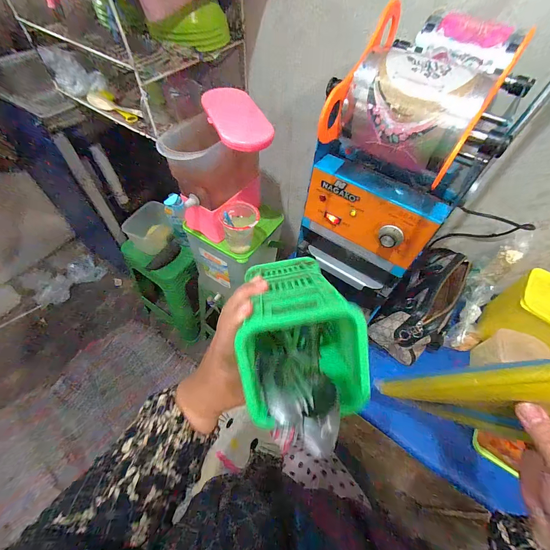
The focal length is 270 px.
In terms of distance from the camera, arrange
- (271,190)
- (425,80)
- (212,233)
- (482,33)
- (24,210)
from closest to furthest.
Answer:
(425,80) → (482,33) → (212,233) → (271,190) → (24,210)

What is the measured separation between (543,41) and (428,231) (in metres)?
0.326

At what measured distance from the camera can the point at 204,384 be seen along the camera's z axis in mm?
276

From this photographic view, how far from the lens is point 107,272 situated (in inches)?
60.09

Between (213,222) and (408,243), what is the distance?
44.0 centimetres

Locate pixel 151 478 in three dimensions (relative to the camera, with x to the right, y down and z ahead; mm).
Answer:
(-117, 192, 256)

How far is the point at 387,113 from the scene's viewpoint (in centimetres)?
28.8

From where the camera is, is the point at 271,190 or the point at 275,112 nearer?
the point at 275,112

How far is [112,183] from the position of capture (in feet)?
3.830

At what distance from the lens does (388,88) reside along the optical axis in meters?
0.282

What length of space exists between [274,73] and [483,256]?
2.344ft

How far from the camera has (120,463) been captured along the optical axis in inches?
10.23

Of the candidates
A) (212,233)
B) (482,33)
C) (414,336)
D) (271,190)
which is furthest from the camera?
(271,190)

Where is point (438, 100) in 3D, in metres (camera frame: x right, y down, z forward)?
(0.161, -0.171, 0.267)

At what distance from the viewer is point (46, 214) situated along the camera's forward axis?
1252 mm

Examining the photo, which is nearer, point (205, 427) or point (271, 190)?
point (205, 427)

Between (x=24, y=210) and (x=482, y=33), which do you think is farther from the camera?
(x=24, y=210)

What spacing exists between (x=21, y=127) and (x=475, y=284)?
164.4 cm

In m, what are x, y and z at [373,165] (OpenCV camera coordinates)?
(0.143, -0.158, 0.393)

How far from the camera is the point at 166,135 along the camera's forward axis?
0.552 meters

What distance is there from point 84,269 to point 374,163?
1605 millimetres

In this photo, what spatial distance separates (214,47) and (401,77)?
22.80 inches

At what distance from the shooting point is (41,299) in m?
1.406
